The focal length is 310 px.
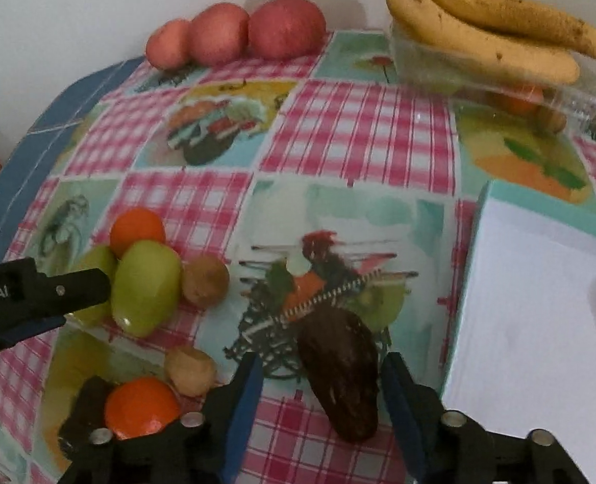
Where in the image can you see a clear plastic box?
(499, 83)

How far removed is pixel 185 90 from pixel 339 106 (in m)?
0.18

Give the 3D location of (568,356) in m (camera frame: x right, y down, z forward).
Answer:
(0.139, 0.055, 0.108)

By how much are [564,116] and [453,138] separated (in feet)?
0.36

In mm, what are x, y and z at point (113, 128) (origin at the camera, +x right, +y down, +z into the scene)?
(-205, -132, 289)

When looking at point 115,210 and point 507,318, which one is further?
point 115,210

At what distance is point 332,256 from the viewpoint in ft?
0.55

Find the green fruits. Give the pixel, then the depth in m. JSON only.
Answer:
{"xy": [145, 287], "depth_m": 0.142}

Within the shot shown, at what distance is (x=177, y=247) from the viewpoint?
0.624 feet

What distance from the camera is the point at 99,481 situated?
4.5 cm

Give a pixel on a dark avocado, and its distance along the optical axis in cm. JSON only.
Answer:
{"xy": [341, 368], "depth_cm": 11.4}

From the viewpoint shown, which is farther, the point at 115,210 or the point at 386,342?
the point at 115,210

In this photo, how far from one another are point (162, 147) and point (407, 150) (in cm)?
19.6

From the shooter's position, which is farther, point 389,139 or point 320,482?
point 389,139

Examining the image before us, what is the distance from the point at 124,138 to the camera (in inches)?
10.65

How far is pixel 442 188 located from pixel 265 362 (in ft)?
0.46

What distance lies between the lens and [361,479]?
0.11 m

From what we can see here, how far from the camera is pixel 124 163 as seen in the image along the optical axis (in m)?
0.25

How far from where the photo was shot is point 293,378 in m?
0.14

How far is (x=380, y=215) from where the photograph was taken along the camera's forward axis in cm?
17.2
